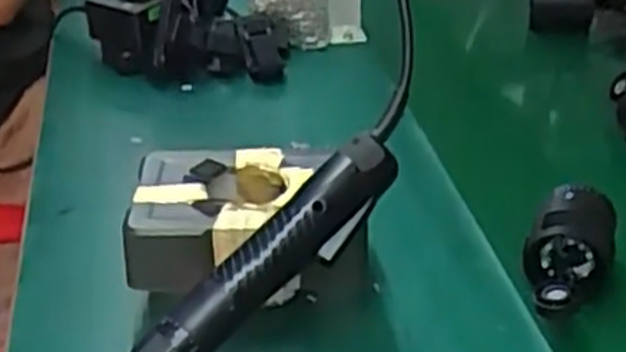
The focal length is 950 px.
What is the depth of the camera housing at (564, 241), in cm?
63.7
